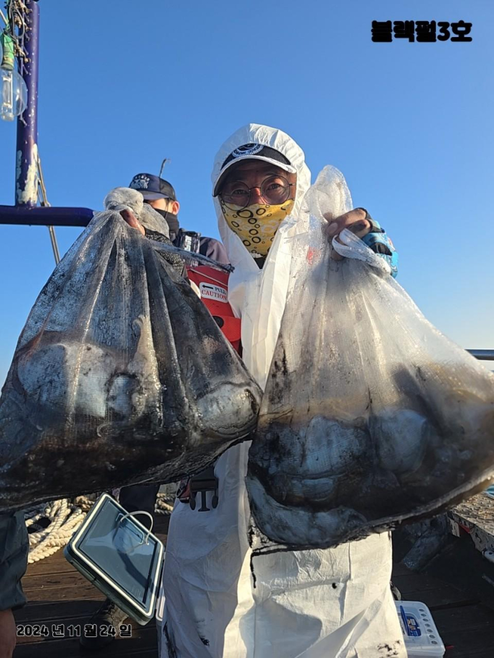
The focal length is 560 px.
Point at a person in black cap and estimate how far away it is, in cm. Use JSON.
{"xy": [149, 492], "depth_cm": 193.4}
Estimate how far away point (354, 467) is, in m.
0.818
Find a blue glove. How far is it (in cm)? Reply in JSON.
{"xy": [381, 245], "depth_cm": 93.2}
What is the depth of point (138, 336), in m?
0.850
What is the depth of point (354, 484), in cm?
81.9
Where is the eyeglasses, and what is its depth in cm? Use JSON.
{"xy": [267, 190], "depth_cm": 120.5}
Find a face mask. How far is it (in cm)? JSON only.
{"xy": [257, 223], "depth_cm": 121.4}
